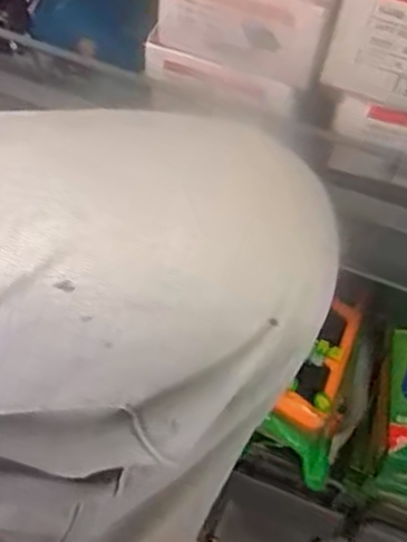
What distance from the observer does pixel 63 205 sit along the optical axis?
268 millimetres

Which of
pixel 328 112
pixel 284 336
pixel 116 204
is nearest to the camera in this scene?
pixel 116 204

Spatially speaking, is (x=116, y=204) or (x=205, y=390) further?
(x=205, y=390)

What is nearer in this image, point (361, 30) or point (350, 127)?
point (361, 30)

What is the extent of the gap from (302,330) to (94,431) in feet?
0.33

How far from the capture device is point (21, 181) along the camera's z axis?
0.27 m

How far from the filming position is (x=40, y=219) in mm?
267

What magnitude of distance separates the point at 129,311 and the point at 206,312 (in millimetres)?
28

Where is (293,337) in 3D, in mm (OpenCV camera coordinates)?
(34, 25, 298)

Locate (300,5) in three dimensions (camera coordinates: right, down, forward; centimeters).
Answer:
(3.8, -10.4, 30.2)

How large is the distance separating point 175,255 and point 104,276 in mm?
26

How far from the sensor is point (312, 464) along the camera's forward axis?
520 millimetres

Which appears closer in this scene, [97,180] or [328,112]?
[97,180]

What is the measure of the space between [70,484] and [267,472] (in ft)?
0.75

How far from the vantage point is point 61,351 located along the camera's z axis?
0.951 ft

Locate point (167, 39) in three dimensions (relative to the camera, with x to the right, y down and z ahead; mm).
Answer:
(-16, -103, 340)

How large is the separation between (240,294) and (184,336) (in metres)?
0.03

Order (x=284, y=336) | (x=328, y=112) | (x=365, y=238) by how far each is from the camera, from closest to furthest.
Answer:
(x=284, y=336)
(x=328, y=112)
(x=365, y=238)

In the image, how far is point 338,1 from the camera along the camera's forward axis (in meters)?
0.29

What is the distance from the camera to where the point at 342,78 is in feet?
1.05

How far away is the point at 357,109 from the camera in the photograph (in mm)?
335

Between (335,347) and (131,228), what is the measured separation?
12.07 inches

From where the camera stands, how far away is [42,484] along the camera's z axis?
389 millimetres
